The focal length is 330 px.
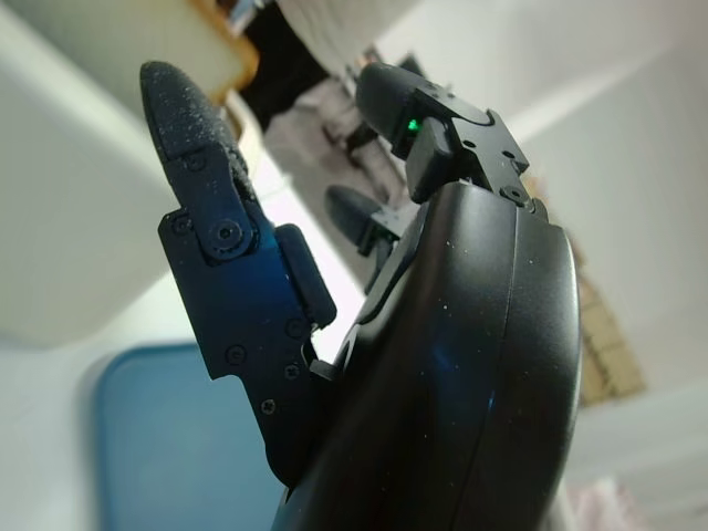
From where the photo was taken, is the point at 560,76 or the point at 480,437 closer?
the point at 480,437

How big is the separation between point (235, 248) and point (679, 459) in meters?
4.629

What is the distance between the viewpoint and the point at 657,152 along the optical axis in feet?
9.485

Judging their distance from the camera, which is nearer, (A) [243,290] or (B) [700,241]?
(A) [243,290]

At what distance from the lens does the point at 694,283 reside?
3101mm

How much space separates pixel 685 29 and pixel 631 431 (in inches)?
136.58

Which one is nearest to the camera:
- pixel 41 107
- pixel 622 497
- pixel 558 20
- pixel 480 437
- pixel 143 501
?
pixel 480 437

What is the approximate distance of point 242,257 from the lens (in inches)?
2.82

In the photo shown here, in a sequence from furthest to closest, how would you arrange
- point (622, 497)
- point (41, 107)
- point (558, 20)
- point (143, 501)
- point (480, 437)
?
point (558, 20) > point (622, 497) > point (143, 501) > point (41, 107) > point (480, 437)

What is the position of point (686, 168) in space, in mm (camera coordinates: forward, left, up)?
(2821, -3019, 798)

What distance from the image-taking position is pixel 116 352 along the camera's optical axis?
22.9 cm

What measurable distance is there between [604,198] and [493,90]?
5.099 ft

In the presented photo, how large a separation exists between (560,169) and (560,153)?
6.62 inches

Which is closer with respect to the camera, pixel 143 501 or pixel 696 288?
pixel 143 501

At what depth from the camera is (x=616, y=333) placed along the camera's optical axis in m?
3.211

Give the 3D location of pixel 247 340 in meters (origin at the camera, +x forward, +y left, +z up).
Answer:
(0.070, 0.020, -0.017)

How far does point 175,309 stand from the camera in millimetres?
288

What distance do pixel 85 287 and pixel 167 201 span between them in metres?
0.073

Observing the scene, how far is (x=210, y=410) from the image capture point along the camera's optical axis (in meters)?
0.264

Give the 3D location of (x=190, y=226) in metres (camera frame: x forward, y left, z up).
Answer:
(0.072, 0.033, 0.007)

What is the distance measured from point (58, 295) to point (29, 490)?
10.0 centimetres

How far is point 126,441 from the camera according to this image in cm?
20.7

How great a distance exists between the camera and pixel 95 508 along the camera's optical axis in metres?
0.180
